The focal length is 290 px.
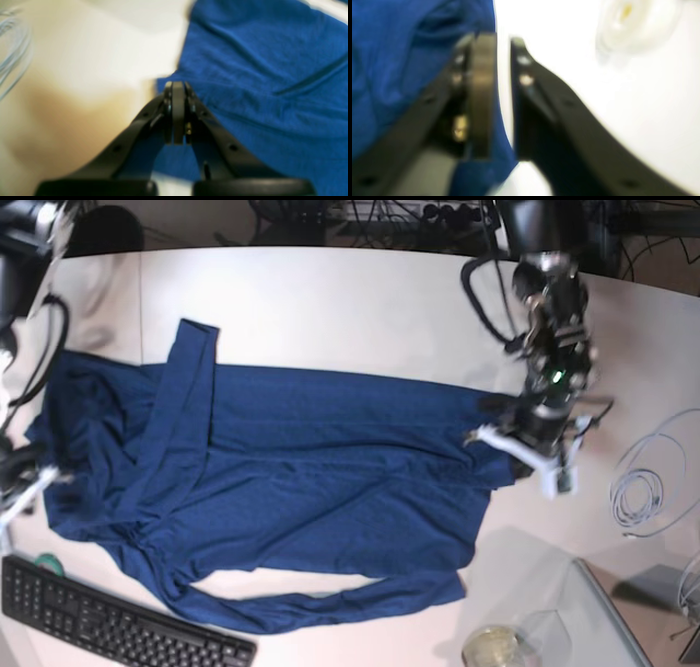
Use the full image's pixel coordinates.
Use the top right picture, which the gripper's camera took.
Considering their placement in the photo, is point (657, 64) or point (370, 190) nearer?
point (370, 190)

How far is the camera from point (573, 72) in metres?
0.26

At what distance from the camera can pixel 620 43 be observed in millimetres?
267

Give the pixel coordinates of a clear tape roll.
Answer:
[642,13]

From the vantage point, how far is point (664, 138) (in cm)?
28.5

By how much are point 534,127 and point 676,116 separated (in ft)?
0.80

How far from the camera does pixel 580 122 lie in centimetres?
7.7

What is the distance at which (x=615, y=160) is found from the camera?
0.216 feet

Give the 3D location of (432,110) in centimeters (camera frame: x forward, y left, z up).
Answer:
(7.8, 2.6, -0.3)

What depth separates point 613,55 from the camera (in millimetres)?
268

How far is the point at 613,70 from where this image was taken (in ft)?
0.88

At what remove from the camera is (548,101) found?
8.6 centimetres

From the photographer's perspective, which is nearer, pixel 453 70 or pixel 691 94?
pixel 453 70

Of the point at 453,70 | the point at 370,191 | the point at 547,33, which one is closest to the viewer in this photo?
the point at 370,191

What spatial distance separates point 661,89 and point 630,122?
0.150ft

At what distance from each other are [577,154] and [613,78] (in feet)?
0.70

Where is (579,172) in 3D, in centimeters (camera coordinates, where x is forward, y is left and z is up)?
(6.8, -1.2, -1.7)

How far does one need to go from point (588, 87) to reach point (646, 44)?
0.190ft
